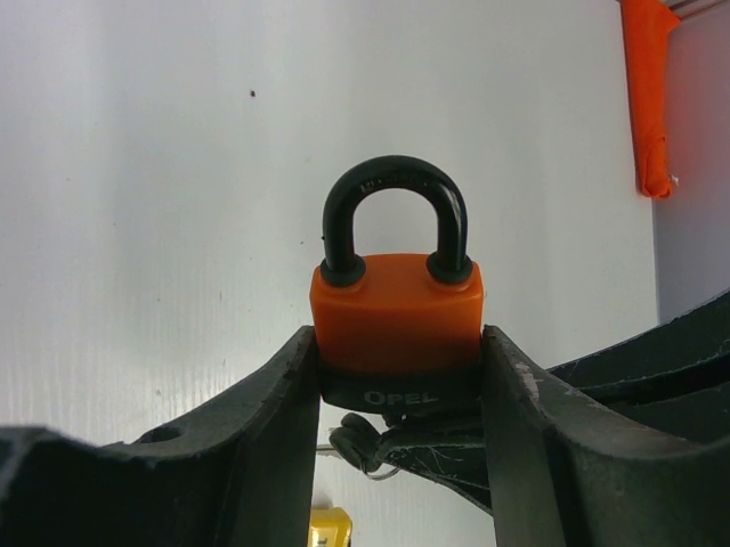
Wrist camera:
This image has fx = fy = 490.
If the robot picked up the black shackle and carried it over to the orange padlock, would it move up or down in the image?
down
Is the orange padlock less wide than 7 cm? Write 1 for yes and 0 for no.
1
